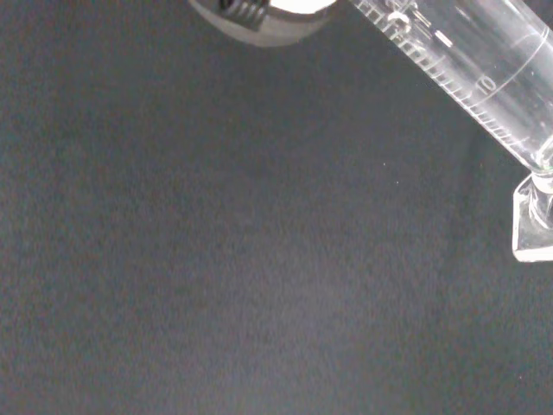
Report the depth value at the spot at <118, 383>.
319 millimeters.
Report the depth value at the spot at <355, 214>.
301 millimeters.
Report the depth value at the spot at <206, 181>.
297 millimeters.
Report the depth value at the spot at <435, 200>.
300 millimeters.
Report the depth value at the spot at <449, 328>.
314 millimeters.
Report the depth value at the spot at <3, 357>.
315 millimeters.
